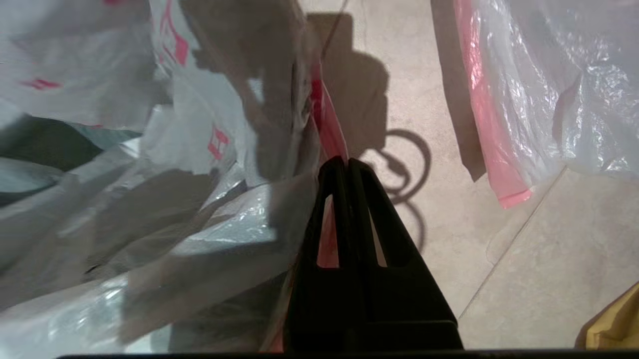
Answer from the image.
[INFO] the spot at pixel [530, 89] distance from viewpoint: 24.7 cm
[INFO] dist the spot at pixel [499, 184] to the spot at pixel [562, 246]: 18.7 cm
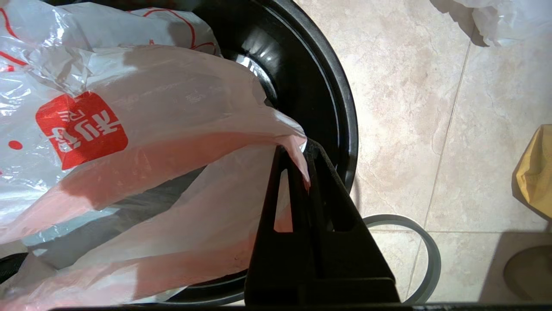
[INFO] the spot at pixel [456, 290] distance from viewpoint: 59.9 cm
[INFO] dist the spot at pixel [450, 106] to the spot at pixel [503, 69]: 10.7 cm
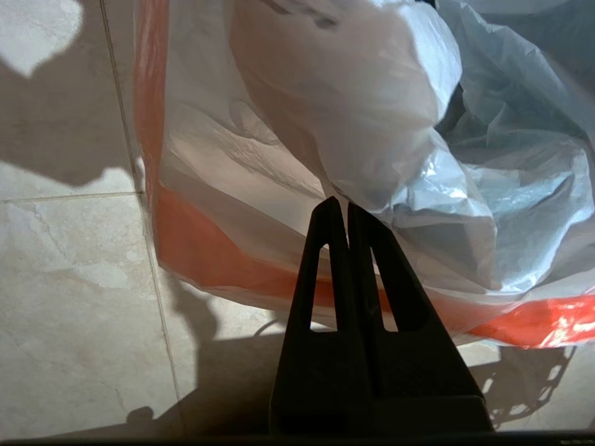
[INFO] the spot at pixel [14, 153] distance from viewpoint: 34.0 cm
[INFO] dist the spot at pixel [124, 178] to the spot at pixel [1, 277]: 16.0 cm
